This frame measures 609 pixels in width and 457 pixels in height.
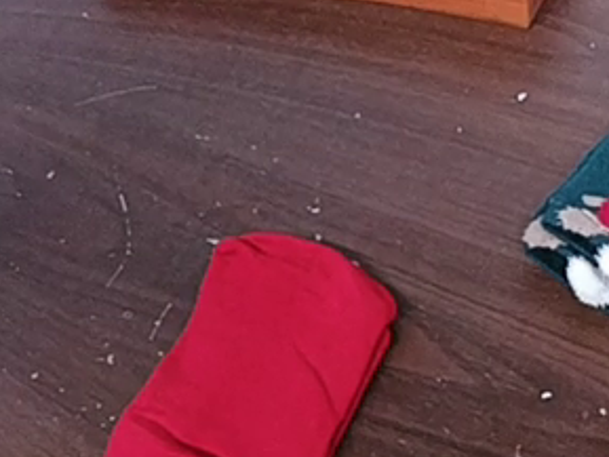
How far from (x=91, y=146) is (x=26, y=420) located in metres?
0.159

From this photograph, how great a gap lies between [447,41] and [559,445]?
222 mm

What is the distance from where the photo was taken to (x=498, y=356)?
0.257 metres

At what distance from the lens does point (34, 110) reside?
425 millimetres

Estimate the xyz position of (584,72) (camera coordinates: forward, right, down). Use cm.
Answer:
(33.0, 13.7, -7.9)

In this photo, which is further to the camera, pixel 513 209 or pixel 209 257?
pixel 209 257

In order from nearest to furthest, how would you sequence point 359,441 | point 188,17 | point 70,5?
1. point 359,441
2. point 188,17
3. point 70,5

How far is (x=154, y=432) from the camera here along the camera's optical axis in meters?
0.260

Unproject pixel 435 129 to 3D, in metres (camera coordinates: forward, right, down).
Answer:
(0.331, 0.061, -0.047)

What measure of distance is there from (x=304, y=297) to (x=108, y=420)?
9.7 centimetres

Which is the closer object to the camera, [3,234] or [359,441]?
[359,441]

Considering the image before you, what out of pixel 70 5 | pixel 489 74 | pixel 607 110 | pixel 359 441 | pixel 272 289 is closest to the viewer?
pixel 359 441

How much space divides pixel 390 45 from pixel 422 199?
108 millimetres

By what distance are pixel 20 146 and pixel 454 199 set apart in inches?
10.24

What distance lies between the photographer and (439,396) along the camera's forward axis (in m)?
0.254

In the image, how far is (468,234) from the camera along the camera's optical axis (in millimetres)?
292

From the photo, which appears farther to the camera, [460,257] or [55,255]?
[55,255]

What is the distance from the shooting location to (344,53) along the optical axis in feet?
1.244

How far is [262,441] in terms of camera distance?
25.0 cm

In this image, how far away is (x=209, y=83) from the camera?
15.48 inches

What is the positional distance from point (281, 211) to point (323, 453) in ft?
0.392

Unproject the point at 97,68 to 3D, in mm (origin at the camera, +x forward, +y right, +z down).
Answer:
(431, -130, -101)

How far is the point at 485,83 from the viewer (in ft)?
1.120
